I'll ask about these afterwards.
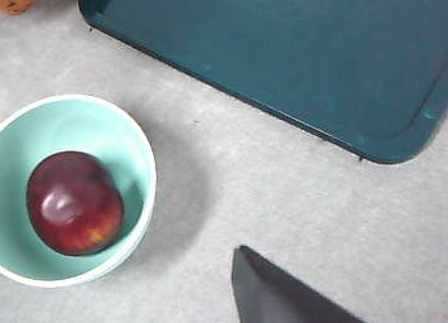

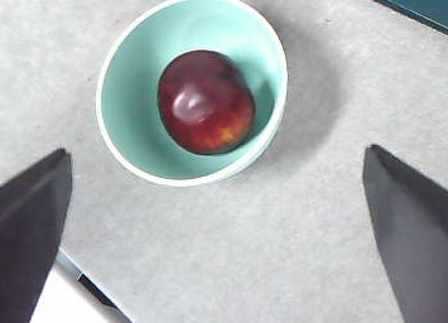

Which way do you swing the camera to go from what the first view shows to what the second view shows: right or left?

left

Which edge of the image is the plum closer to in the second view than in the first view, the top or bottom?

top

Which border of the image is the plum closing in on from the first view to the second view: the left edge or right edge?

right edge

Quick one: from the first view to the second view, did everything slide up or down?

up

